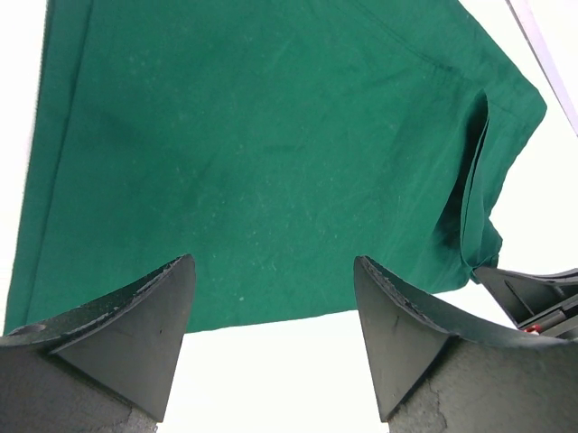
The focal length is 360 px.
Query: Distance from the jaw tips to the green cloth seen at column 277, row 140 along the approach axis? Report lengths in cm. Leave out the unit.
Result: 12.7
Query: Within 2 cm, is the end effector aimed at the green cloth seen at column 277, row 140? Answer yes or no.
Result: No.
